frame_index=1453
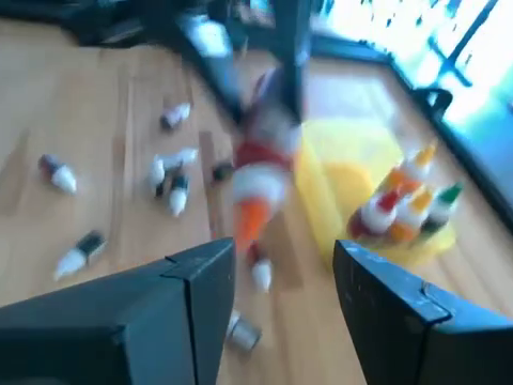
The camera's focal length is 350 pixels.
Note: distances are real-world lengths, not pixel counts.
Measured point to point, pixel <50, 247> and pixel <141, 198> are 97 mm apart.
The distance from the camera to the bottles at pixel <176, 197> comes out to 361 mm.
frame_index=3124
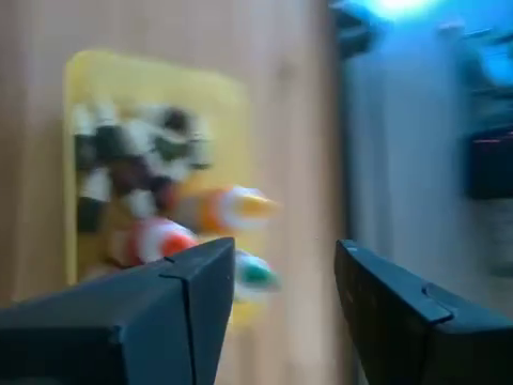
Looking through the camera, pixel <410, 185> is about 2049 mm away.
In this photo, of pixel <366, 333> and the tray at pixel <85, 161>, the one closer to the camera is pixel <366, 333>.
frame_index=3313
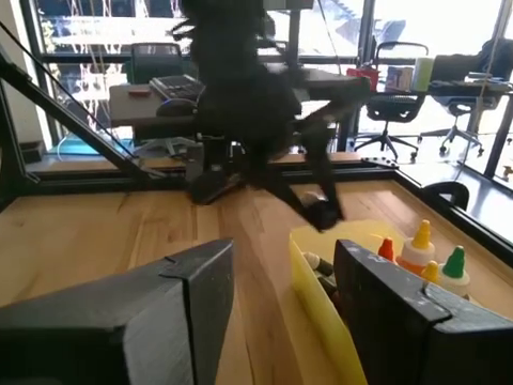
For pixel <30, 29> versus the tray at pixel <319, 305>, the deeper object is pixel <30, 29>.
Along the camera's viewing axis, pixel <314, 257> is 413 mm out.
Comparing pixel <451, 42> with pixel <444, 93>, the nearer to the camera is pixel <444, 93>.
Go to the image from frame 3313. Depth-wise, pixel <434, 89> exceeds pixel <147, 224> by 1817 mm.
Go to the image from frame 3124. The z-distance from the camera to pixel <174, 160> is 278 mm.
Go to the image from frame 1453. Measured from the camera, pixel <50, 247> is 311 mm away.
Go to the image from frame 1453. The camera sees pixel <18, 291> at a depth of 282 mm.
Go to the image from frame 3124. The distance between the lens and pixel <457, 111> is 2499 mm.
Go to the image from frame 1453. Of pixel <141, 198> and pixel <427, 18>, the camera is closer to pixel <141, 198>.
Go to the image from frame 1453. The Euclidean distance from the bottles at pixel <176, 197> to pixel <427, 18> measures 3890 mm.
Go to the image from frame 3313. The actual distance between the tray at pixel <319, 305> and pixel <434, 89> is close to 2472 mm.
